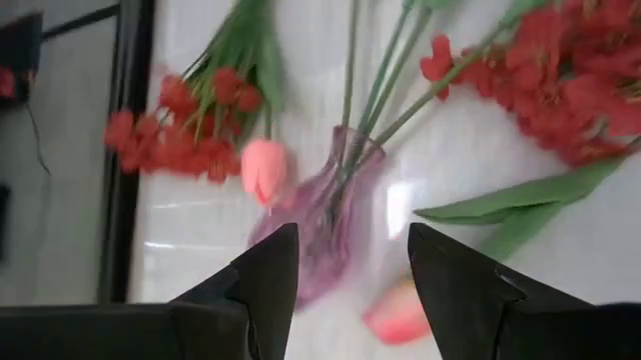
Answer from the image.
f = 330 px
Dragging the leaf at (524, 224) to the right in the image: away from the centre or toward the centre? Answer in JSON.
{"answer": "away from the centre"}
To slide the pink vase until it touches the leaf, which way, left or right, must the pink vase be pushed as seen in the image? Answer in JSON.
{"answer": "right"}
